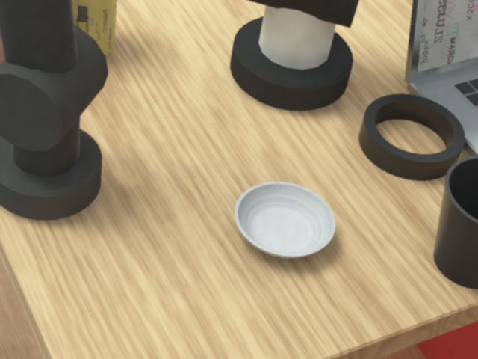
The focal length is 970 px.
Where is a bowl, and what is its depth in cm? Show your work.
Pixel: (284, 219)
Opposite edges: (235, 219), (334, 219)
Span in pixels = 334 - 235 = 99 px
Physical span ≈ 8.5 cm
Distance = focal length · physical span / span in pixels = 970 · 8.5 / 99 = 83.3 cm
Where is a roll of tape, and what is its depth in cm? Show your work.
Pixel: (403, 158)
Opposite edges: (362, 121), (460, 153)
Span in pixels = √((460 - 362)² + (153 - 121)²) = 103 px
Physical span ≈ 9.5 cm
Distance = focal length · physical span / span in pixels = 970 · 9.5 / 103 = 89.5 cm
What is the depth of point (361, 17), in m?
1.082
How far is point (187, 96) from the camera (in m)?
0.943
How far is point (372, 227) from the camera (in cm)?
84.8
